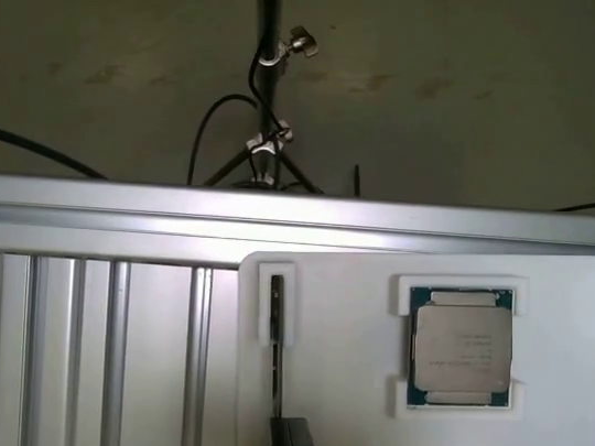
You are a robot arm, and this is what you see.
the processor chip near (461, 327) range from camera: 188 mm.
the processor chip near (461, 327) width: 43 mm.
